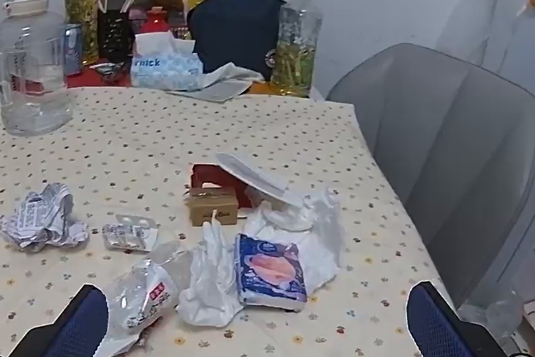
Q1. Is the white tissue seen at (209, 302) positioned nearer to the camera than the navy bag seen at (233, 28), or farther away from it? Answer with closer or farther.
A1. Closer

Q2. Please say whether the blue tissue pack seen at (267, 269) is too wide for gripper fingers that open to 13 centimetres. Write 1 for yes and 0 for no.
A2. 0

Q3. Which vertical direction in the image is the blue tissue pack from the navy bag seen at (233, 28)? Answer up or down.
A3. Down

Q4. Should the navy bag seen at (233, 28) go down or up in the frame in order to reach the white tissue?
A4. Down

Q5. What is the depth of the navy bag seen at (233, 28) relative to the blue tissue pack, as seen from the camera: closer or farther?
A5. Farther

